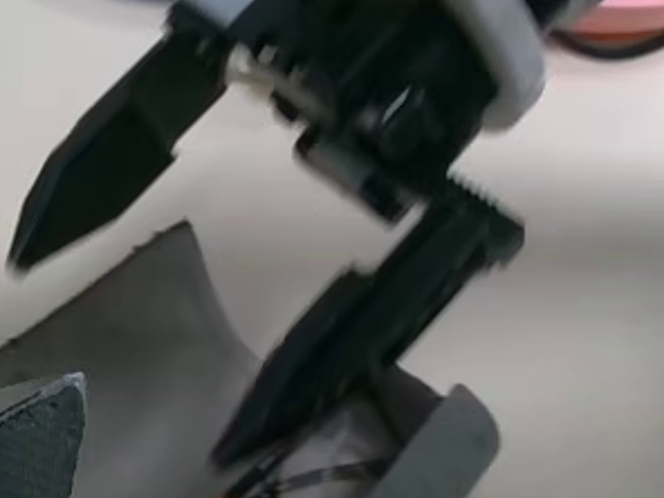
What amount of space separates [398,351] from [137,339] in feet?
0.256

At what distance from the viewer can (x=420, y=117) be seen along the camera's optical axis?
208mm

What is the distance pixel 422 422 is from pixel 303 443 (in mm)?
34

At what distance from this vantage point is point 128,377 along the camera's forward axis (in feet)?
0.806

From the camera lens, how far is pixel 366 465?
23.8 cm

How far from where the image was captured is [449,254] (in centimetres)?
20.9

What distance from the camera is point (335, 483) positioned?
0.770 feet

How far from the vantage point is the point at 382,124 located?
0.676 feet

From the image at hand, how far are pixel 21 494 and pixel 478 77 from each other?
0.515 feet

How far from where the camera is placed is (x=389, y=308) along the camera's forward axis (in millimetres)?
210

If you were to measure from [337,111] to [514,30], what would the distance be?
0.142 feet

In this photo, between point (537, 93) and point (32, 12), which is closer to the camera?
point (537, 93)

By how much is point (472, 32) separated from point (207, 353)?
0.119 m

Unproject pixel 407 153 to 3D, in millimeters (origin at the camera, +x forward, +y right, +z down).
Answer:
(209, 17, -22)

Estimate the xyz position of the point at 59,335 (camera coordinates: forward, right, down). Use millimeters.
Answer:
(240, -74, 24)

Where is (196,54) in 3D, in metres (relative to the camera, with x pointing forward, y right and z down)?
(0.235, -0.035, -0.050)

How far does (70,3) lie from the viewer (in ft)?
1.520

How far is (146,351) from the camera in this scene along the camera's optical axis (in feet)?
0.823

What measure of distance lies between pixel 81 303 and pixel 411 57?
11.0 centimetres
